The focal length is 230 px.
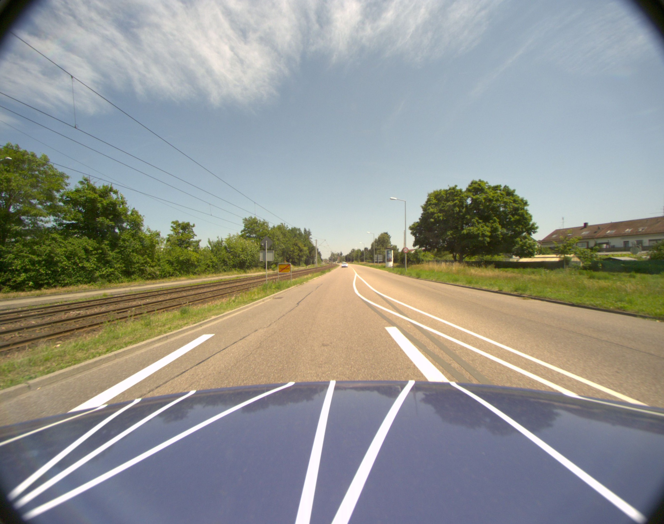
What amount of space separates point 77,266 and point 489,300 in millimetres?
26017

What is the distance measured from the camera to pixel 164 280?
23.6 metres

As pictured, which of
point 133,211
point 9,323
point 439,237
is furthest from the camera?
point 439,237

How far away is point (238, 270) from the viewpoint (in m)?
39.4

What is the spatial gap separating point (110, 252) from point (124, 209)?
3.86 m

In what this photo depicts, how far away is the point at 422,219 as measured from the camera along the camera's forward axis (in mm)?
40645

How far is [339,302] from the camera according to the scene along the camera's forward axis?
980cm

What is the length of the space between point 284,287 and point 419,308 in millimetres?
8876

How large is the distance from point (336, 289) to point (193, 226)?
79.9ft

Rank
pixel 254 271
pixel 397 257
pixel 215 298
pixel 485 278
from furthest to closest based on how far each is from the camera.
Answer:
1. pixel 397 257
2. pixel 254 271
3. pixel 485 278
4. pixel 215 298

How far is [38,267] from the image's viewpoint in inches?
567

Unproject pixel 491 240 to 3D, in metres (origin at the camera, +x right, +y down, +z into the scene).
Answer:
(27.70, -4.29, 40.75)

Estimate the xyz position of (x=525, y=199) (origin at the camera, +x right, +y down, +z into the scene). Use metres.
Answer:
(28.71, -9.75, 34.91)

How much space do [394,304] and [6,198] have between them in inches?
962

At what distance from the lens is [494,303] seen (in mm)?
9244

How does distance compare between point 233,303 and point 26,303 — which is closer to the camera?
point 233,303

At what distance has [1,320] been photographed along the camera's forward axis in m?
8.01

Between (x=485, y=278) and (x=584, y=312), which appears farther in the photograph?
(x=485, y=278)

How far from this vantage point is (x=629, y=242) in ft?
160

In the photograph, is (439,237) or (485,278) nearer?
(485,278)

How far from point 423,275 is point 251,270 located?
32079 mm

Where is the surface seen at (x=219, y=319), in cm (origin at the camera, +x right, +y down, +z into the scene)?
(-340, 166, 697)

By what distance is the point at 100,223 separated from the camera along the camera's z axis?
695 inches
